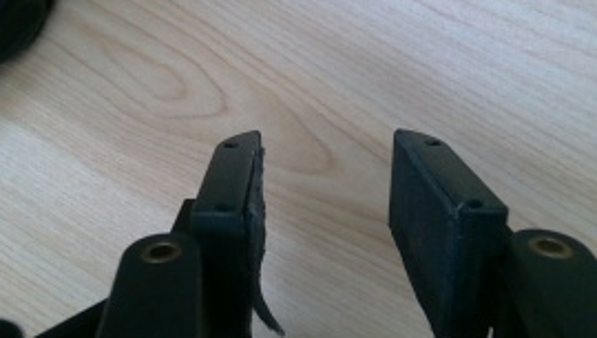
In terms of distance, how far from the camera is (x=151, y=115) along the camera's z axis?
5.79 inches

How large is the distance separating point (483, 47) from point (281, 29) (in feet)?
0.20

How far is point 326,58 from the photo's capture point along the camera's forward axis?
144 millimetres

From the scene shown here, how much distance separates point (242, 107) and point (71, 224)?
64 mm

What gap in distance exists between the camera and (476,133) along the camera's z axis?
0.14m

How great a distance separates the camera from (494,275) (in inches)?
2.93

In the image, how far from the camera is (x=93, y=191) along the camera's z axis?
0.15 m

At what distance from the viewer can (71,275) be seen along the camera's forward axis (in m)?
0.15

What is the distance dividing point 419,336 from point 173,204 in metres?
0.08

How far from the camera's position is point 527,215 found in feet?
0.46

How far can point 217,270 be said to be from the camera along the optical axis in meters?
0.07

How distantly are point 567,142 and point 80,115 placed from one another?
14.6cm

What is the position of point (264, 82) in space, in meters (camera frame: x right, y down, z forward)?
(-0.010, -0.026, 0.145)

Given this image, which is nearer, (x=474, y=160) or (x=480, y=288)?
(x=480, y=288)

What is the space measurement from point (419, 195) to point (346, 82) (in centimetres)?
6.5

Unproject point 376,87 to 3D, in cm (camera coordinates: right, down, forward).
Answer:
(2.3, -2.5, 14.2)

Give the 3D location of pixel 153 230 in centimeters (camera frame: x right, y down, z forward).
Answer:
(-4.4, 1.9, 14.6)

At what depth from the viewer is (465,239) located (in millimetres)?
72

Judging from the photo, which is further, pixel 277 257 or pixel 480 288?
pixel 277 257

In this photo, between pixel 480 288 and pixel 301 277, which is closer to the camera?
pixel 480 288
